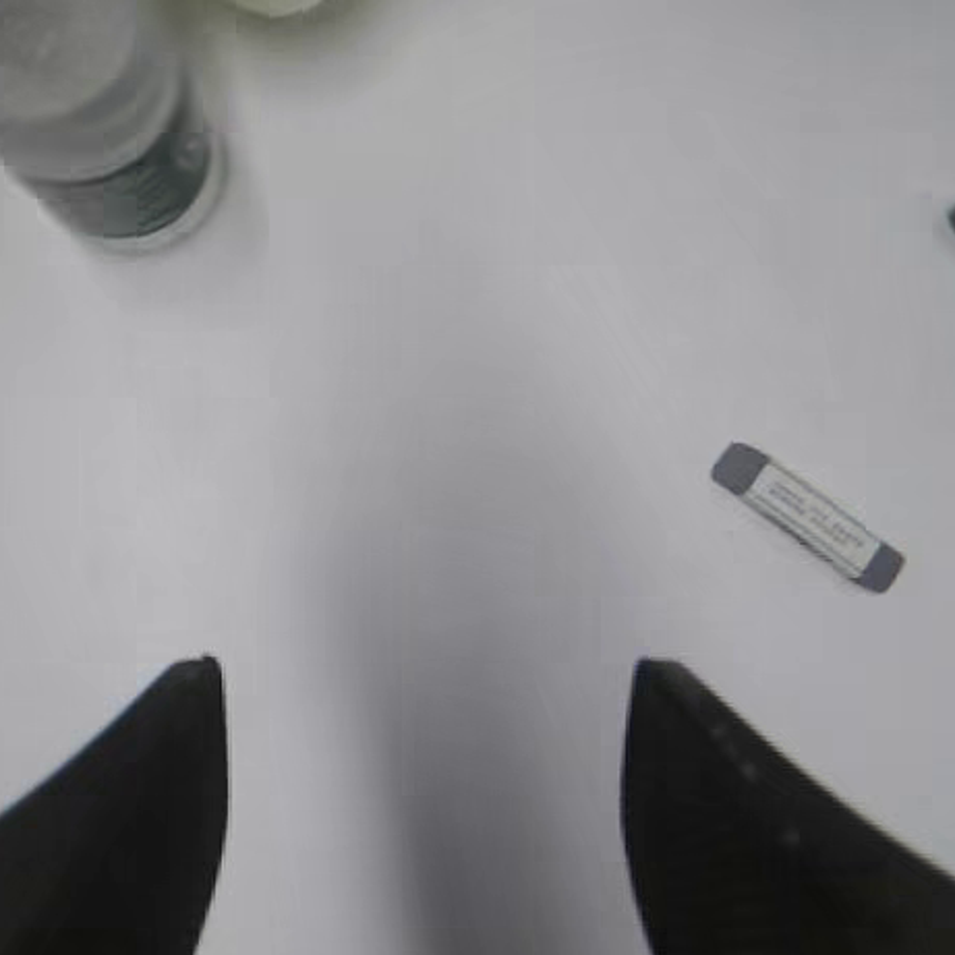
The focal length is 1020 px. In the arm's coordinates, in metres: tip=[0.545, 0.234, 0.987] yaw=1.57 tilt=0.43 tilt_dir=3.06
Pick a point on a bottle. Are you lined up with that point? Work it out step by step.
Bottle: pixel (81, 106)
Where the gripper would land: (388, 601)
Gap right in the image ≈ -0.071 m
Gap up in the image ≈ 0.117 m
Image right, in the arm's axes = (cos(yaw), sin(yaw)) = (cos(1.57), sin(1.57)) = (0.001, 1.000)
Image up, in the arm's axes = (-sin(yaw), cos(yaw)) = (-1.000, 0.001)
Move = gap right × image right + gap up × image up = -0.071 × (0.001, 1.000) + 0.117 × (-1.000, 0.001) = (-0.117, -0.071) m
New position = tip + move = (0.545, 0.234) + (-0.117, -0.071) = (0.428, 0.163) m
Length of the move = √((-0.117)² + (-0.071)²) = 0.137 m
Lined up (within 0.02 m)? 0.137 ≥ 0.02, so no
